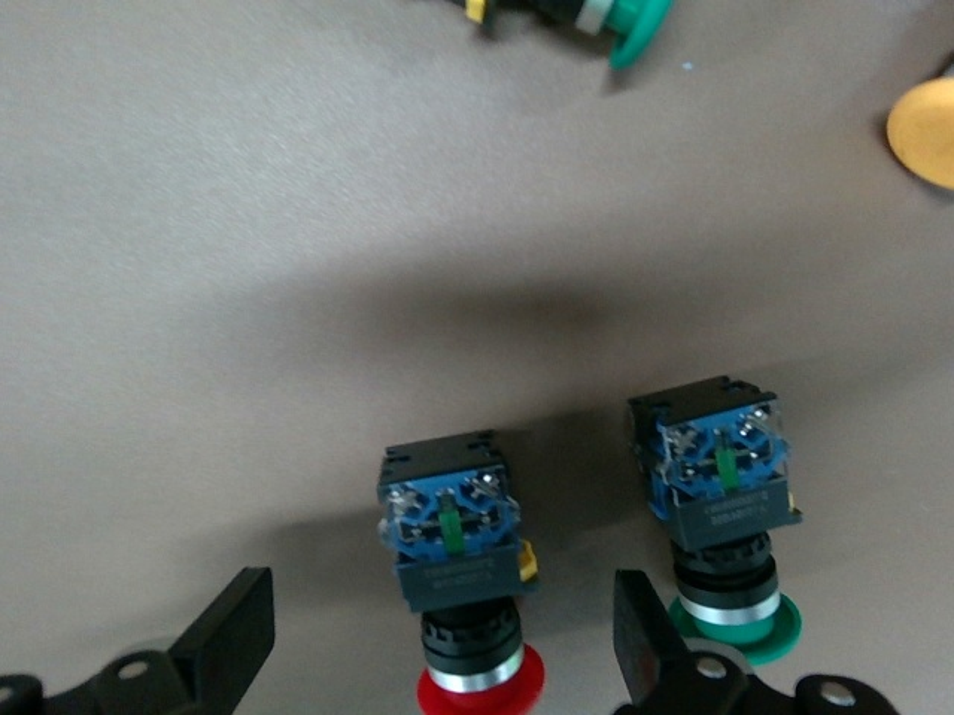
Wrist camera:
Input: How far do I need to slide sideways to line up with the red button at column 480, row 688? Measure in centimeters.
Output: Approximately 1.0 cm to the right.
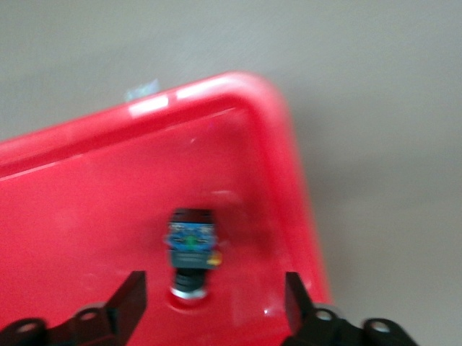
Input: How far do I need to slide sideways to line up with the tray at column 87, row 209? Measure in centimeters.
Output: Approximately 11.1 cm to the left.
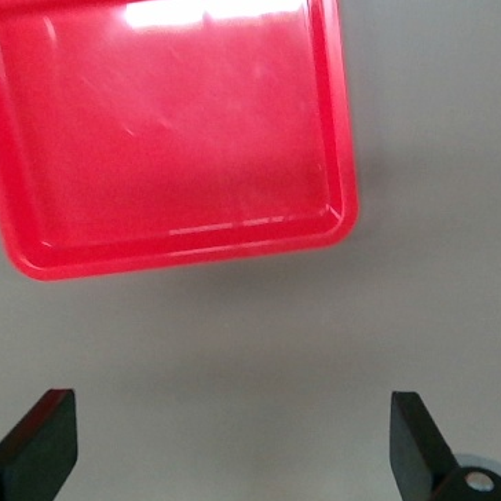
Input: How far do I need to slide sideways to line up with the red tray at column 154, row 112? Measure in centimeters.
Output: Approximately 9.6 cm to the left.
